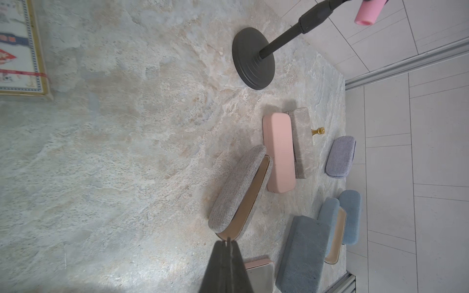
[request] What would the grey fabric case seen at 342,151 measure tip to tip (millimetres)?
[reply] 145
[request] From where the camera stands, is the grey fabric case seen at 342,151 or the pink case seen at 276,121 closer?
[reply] pink case
